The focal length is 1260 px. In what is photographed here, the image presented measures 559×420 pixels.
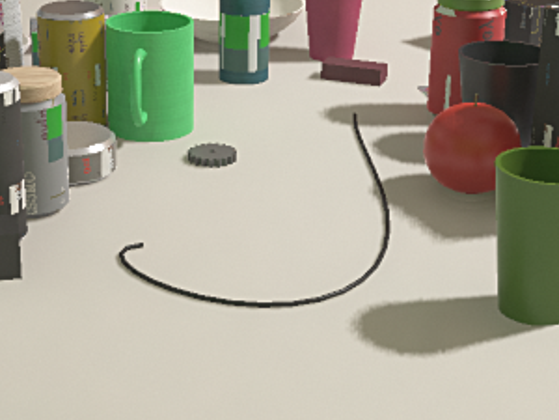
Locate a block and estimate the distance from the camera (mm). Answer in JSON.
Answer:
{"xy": [354, 71], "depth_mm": 1398}

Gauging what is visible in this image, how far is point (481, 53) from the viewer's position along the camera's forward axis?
122.8 centimetres

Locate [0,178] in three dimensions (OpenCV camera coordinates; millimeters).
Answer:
(-215, -24, 959)

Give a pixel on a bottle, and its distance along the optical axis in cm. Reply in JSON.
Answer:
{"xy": [245, 27], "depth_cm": 136.5}

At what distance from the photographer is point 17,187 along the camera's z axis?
97.3 centimetres

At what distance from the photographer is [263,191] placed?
110.8 centimetres

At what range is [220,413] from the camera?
775 millimetres

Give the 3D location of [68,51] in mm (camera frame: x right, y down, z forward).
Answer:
(-203, -152, 1192)

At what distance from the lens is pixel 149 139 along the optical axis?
121.5 centimetres

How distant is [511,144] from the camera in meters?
1.08

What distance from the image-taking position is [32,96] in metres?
1.00

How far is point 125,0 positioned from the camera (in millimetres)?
1462
